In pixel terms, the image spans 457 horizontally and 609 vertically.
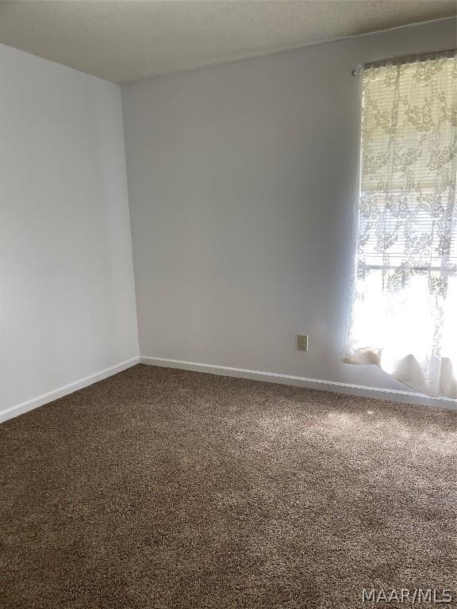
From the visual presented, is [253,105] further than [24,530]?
Yes

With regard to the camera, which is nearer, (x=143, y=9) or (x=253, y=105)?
(x=143, y=9)

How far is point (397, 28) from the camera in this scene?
2504 millimetres

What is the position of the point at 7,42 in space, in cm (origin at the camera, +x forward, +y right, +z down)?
(255, -131, -155)

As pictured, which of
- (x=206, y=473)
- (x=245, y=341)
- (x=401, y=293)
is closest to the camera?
(x=206, y=473)

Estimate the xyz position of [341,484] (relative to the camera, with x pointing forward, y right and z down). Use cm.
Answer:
(202, 53, 85)

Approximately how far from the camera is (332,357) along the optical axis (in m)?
3.06

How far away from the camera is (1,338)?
269cm

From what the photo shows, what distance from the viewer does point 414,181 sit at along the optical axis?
2490 mm

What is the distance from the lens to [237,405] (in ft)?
9.54

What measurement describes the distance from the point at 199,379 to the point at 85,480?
1406 millimetres

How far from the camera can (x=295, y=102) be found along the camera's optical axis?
288cm

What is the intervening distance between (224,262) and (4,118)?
5.58ft

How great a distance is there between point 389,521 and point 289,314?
5.32 feet

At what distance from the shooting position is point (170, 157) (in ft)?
11.1

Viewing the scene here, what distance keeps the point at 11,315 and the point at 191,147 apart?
69.4 inches

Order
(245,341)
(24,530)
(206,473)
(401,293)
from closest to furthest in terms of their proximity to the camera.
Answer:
(24,530) → (206,473) → (401,293) → (245,341)

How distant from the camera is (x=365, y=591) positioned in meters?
1.45

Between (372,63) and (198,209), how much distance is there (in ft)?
4.94

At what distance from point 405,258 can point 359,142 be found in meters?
0.78

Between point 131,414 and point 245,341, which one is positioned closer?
point 131,414

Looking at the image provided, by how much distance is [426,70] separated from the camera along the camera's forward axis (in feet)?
7.88

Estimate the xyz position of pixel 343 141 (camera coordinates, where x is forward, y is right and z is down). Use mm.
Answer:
(2775, 743, -1049)
